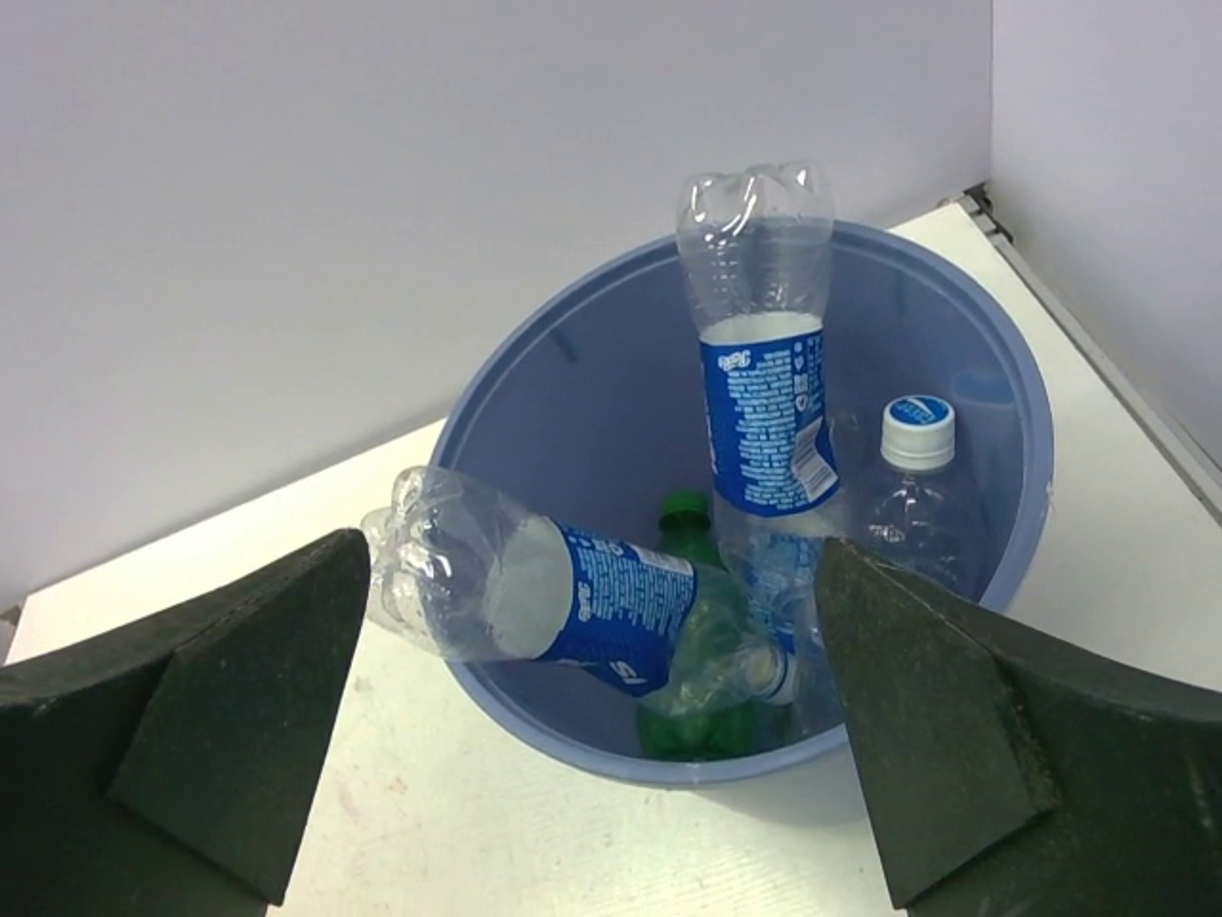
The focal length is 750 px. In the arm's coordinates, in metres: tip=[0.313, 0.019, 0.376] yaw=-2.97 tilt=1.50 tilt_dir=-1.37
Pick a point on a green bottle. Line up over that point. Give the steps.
Green bottle: at (739, 730)
Where the gripper would land: (858, 837)
Offset right in the picture ≈ -0.035 m
Offset up in the picture ≈ 0.033 m
Picture right, in the arm's axes = (cos(yaw), sin(yaw)) = (cos(-2.97), sin(-2.97)) = (-0.985, -0.171)
Picture up, in the arm's axes = (-sin(yaw), cos(yaw)) = (0.171, -0.985)
Move = offset right × picture right + offset up × picture up = -0.035 × (-0.985, -0.171) + 0.033 × (0.171, -0.985) = (0.040, -0.027) m
Target = tip + move = (0.313, 0.019) + (0.040, -0.027) = (0.353, -0.008) m
Distance to move = √(0.040² + (-0.027)²) = 0.048 m
Already lined up (within 0.02 m)? 0.048 ≥ 0.02, so no
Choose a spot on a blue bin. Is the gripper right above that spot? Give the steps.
Blue bin: at (579, 419)
Where the gripper would land: (858, 837)
Offset right in the picture ≈ -0.080 m
Offset up in the picture ≈ 0.172 m
Picture right, in the arm's axes = (cos(yaw), sin(yaw)) = (cos(-2.97), sin(-2.97)) = (-0.985, -0.171)
Picture up, in the arm's axes = (-sin(yaw), cos(yaw)) = (0.171, -0.985)
Move = offset right × picture right + offset up × picture up = -0.080 × (-0.985, -0.171) + 0.172 × (0.171, -0.985) = (0.108, -0.156) m
Target = tip + move = (0.313, 0.019) + (0.108, -0.156) = (0.421, -0.137) m
Distance to move = √(0.108² + (-0.156)²) = 0.190 m
Lined up (within 0.02 m)? 0.190 ≥ 0.02, so no
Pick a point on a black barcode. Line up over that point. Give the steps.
Black barcode: at (812, 472)
Where the gripper would land: (858, 837)
Offset right in the picture ≈ 0.032 m, ignoring height (the point only appears left of the landing spot because of the viewpoint)
Offset up in the picture ≈ 0.101 m
Picture right, in the arm's axes = (cos(yaw), sin(yaw)) = (cos(-2.97), sin(-2.97)) = (-0.985, -0.171)
Picture up, in the arm's axes = (-sin(yaw), cos(yaw)) = (0.171, -0.985)
Move = offset right × picture right + offset up × picture up = 0.032 × (-0.985, -0.171) + 0.101 × (0.171, -0.985) = (-0.014, -0.105) m
Target = tip + move = (0.313, 0.019) + (-0.014, -0.105) = (0.299, -0.086) m
Distance to move = √((-0.014)² + (-0.105)²) = 0.106 m
Already lined up (within 0.02 m)? 0.106 ≥ 0.02, so no
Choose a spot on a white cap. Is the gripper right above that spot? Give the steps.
White cap: at (919, 421)
Where the gripper would land: (858, 837)
Offset right in the picture ≈ 0.078 m
Offset up in the picture ≈ 0.122 m
Picture right, in the arm's axes = (cos(yaw), sin(yaw)) = (cos(-2.97), sin(-2.97)) = (-0.985, -0.171)
Picture up, in the arm's axes = (-sin(yaw), cos(yaw)) = (0.171, -0.985)
Move = offset right × picture right + offset up × picture up = 0.078 × (-0.985, -0.171) + 0.122 × (0.171, -0.985) = (-0.056, -0.134) m
Target = tip + move = (0.313, 0.019) + (-0.056, -0.134) = (0.257, -0.115) m
Distance to move = √((-0.056)² + (-0.134)²) = 0.145 m
Lined up (within 0.02 m)? 0.145 ≥ 0.02, so no
